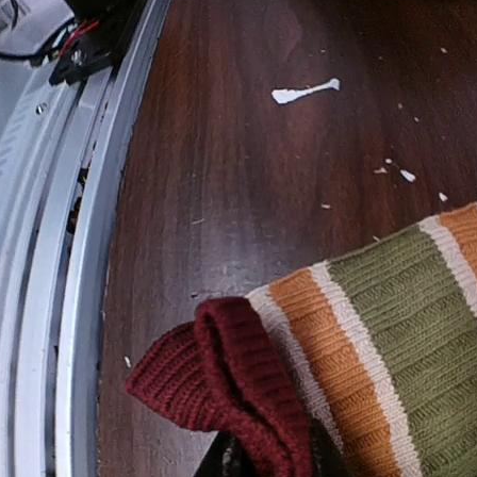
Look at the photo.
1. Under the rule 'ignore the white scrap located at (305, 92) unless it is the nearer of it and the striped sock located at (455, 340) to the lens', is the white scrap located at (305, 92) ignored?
yes
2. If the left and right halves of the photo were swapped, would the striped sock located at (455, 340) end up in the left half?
yes
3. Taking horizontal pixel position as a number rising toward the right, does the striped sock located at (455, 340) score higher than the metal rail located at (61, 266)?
yes
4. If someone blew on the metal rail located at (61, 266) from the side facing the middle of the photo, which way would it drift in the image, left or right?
left
